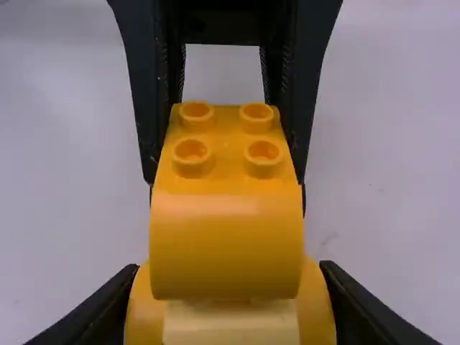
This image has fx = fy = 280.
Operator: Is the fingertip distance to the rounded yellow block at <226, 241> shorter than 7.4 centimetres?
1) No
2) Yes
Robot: 2)
